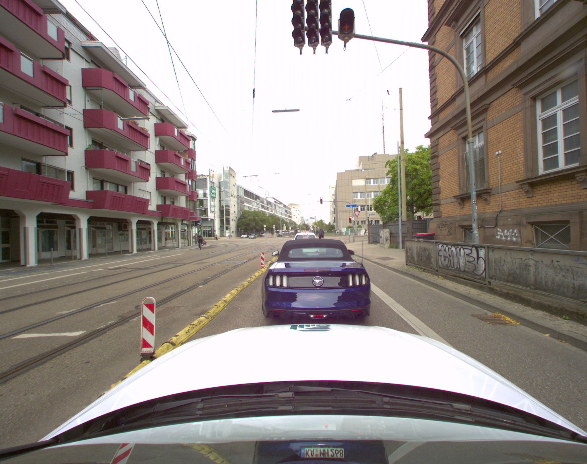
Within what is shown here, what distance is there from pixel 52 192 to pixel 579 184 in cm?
2171

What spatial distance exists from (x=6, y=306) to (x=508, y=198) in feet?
45.9

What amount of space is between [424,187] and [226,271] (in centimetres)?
2124

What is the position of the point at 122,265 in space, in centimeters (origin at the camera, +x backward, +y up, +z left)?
(-1436, -183, 954)

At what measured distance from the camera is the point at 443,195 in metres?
11.2

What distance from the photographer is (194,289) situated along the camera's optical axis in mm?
6907

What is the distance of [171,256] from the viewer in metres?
19.0

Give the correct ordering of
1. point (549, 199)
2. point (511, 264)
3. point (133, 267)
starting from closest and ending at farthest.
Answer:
point (511, 264), point (549, 199), point (133, 267)

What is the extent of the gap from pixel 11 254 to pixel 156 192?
36.8 feet

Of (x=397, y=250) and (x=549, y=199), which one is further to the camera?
(x=397, y=250)

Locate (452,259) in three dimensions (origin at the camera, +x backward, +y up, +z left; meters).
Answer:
(-6.43, -0.75, -4.33)

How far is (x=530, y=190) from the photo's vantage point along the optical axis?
6.86 meters

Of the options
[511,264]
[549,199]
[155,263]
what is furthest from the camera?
[155,263]

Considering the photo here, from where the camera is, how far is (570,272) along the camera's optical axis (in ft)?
11.5

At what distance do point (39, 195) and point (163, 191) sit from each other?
13721 millimetres

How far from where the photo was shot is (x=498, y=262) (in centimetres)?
488

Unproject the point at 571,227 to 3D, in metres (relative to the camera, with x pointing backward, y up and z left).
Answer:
(-5.62, 0.10, -6.80)

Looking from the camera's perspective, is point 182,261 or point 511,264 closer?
point 511,264

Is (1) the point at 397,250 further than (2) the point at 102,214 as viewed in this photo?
No

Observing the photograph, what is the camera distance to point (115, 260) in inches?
682

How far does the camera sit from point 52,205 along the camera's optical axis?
15.4 m

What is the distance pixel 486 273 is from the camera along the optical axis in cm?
521

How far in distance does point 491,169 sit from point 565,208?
2967 millimetres
